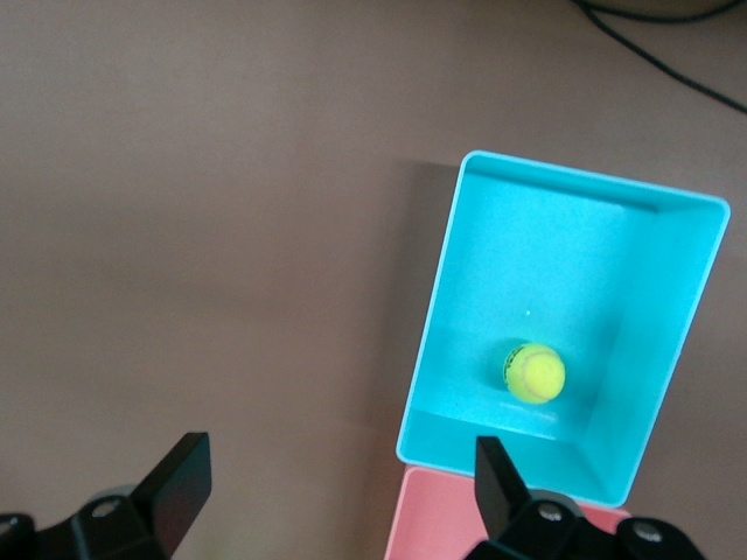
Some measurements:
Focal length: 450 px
The gripper-frame vertical offset from the gripper line to the blue bin near [560, 258] comes out to 1.8 inches up.
The axial distance from the jaws to the blue bin near [560, 258] is 13.9 inches.
The lateral offset of the ball near [536, 373] from the gripper fingertips is 7.2 inches right.
For alignment with the blue bin near [560, 258], the direction of travel is right.
